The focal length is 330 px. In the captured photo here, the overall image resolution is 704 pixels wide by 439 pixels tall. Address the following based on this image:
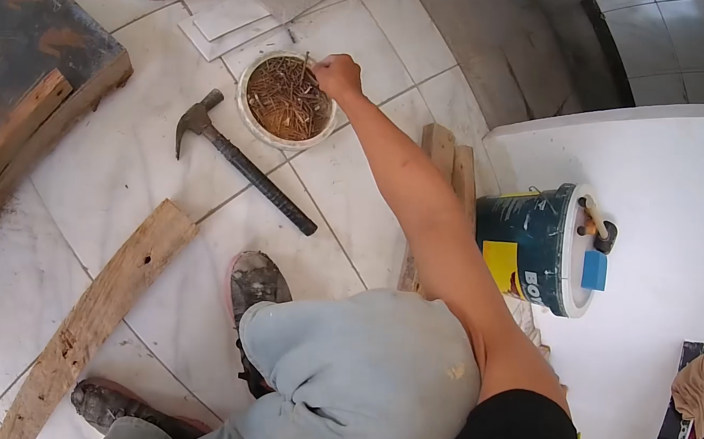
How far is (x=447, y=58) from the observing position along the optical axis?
0.827m

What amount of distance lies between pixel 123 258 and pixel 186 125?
0.233 meters

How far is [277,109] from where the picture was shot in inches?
22.13

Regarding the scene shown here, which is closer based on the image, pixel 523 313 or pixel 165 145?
pixel 165 145

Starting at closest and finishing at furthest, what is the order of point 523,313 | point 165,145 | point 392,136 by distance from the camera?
1. point 392,136
2. point 165,145
3. point 523,313

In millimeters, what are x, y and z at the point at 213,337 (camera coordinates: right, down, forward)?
(-236, 201, 504)

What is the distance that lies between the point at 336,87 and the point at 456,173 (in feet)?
1.276

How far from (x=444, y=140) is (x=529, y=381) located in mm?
656

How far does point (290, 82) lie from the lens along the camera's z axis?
0.574 metres

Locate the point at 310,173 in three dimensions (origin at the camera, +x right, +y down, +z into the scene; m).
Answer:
(-0.076, -0.086, 0.611)

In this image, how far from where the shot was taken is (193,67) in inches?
19.18

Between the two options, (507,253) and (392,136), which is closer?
(392,136)

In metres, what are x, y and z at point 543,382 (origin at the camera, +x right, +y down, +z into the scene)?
(0.129, 0.101, 0.169)

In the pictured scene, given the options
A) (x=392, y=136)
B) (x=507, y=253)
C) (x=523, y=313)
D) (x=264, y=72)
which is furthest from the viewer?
(x=523, y=313)

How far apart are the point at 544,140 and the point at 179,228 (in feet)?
2.754

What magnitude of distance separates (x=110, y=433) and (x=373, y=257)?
22.60 inches

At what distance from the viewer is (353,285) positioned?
65.8cm

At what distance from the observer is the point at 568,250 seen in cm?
54.5

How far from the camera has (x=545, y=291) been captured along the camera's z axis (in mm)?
606

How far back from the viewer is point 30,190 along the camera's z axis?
0.342 m

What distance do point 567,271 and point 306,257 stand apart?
0.519 meters

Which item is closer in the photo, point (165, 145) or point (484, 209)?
point (165, 145)

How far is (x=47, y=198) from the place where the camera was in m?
0.361
